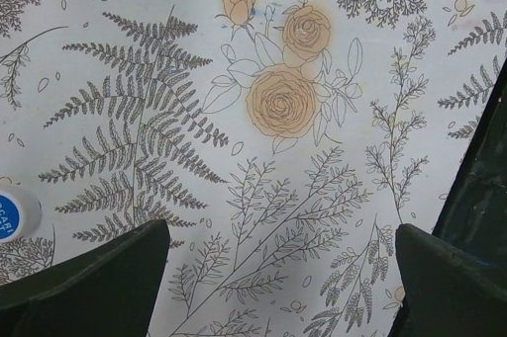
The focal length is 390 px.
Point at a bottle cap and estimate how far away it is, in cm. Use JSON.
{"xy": [7, 210], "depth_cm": 20.0}
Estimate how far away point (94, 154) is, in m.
0.214
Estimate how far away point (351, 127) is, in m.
0.224
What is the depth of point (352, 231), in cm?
23.3
